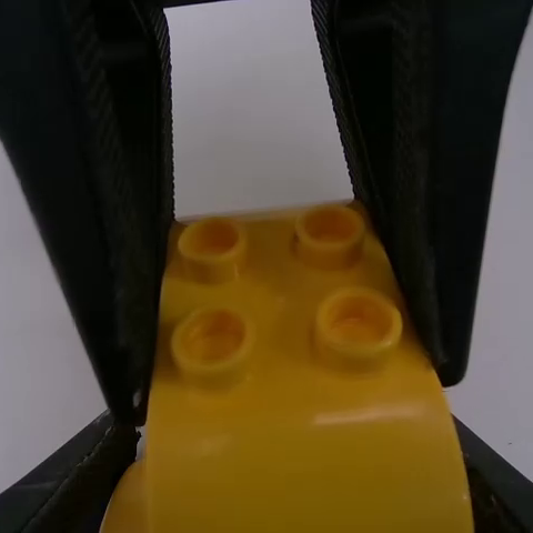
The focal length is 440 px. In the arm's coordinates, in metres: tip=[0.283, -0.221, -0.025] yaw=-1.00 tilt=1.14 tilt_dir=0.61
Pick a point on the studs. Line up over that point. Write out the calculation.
Studs: pixel (359, 322)
Where the gripper would land: (263, 428)
Error right in the picture: about 0.016 m
Error up in the picture: about -0.002 m
Picture right, in the arm's axes = (cos(yaw), sin(yaw)) = (cos(-1.00), sin(-1.00)) = (0.540, -0.841)
Picture up, in the arm's axes = (-sin(yaw), cos(yaw)) = (0.841, 0.540)
Move = error right * picture right + error up * picture up = 0.016 * (0.540, -0.841) + (-0.002) * (0.841, 0.540) = (0.007, -0.015) m
Target = tip + move = (0.283, -0.221) + (0.007, -0.015) = (0.290, -0.236) m
Length of the move = sqrt(0.007^2 + (-0.015)^2) = 0.017 m
Lined up before moving (within 0.02 m)? 0.017 < 0.02, so yes
